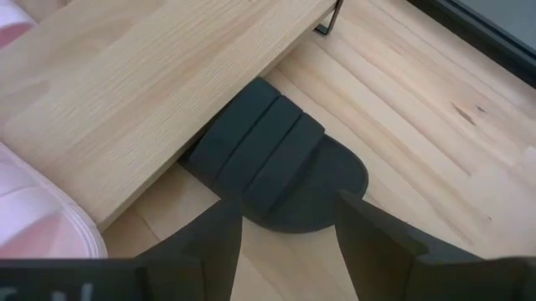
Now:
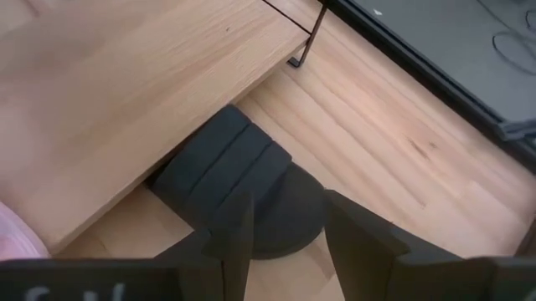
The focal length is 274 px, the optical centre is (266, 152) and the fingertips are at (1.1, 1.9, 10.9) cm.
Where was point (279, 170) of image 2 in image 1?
[311, 143]
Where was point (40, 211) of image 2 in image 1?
[86, 190]
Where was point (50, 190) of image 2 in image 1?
[92, 170]
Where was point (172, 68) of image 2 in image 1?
[197, 45]
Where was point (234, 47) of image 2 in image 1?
[258, 18]
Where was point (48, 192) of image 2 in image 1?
[90, 172]
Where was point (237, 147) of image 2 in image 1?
[266, 122]
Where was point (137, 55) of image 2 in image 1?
[161, 35]
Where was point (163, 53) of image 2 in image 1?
[186, 30]
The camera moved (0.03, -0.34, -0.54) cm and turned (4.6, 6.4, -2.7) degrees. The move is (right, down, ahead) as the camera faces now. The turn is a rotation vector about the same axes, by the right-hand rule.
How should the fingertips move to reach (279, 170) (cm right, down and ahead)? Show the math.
In image 1: (311, 143)
Lens distortion: small
Corrected for the turn = (311, 143) rotated by (-4.6, -6.4, 2.7) degrees = (280, 166)
Disparity in y = 166 − 170 = -4 px, too small to triangulate
Depth ≈ 22.3 cm
Right of the camera = (x − centre x) × depth ÷ focal length = (279 − 266) × 22.3 ÷ 274 = 1.1 cm
Down from the camera = (y − centre y) × depth ÷ focal length = (170 − 152) × 22.3 ÷ 274 = 1.5 cm
From the fingertips = (right, down, depth) − fingertips = (1.1, 1.5, 22.3) − (1.1, 1.9, 10.9) = (0.0, -0.4, 11.4) cm
Between the fingers? no
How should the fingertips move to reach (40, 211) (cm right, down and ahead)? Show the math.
In image 1: (86, 190)
Lens distortion: small
Corrected for the turn = (86, 190) rotated by (-4.6, -6.4, 2.7) degrees = (33, 207)
Disparity in x = 33 − 40 = -7 px, too small to triangulate
Depth ≈ 18.5 cm
Right of the camera ≈ -15.5 cm
Down from the camera ≈ 4.1 cm
From the fingertips = (right, down, depth) − fingertips = (-15.5, 4.1, 18.5) − (1.1, 1.9, 10.9) = (-16.6, 2.2, 7.6) cm
Between the fingers? no
